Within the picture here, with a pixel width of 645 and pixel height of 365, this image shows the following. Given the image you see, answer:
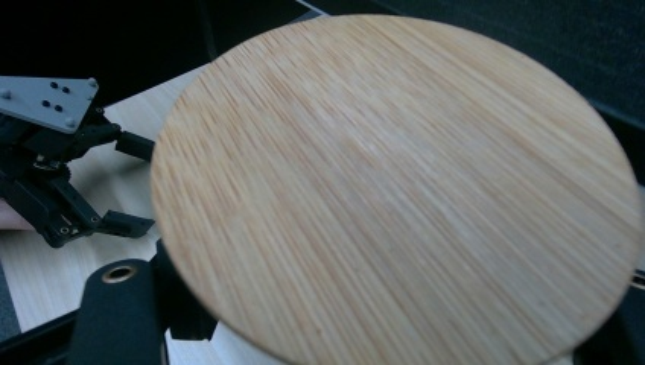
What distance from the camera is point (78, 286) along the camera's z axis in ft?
0.907

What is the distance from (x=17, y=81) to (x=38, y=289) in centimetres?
17.1

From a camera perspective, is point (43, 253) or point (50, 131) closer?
point (50, 131)

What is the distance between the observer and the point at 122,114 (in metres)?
0.403

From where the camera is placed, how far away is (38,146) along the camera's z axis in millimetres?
237

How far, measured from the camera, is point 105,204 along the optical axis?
0.326 meters

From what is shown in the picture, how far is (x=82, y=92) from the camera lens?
0.816 feet

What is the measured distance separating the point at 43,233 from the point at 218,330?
0.483 feet

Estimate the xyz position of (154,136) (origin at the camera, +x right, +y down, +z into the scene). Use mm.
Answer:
(-194, -53, 381)

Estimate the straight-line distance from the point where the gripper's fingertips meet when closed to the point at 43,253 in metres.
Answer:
0.322

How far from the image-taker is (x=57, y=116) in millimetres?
225

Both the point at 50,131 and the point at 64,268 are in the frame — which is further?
the point at 64,268

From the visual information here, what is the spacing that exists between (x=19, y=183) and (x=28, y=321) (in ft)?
0.373

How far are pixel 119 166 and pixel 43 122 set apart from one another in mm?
145

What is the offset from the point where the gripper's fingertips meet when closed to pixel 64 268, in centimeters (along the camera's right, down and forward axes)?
(-23.3, 6.9, 17.4)

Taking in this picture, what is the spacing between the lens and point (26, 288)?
0.907 feet

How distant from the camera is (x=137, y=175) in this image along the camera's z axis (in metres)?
0.348

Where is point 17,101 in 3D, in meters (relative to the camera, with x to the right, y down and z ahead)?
(-0.196, -0.052, 0.212)

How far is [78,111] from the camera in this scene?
0.238m

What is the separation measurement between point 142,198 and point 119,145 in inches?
2.30

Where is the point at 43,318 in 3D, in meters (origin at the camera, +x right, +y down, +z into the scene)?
(-0.222, 0.109, 0.262)

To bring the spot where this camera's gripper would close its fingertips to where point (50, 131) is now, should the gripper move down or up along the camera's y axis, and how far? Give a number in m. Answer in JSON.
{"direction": "up", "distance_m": 0.042}
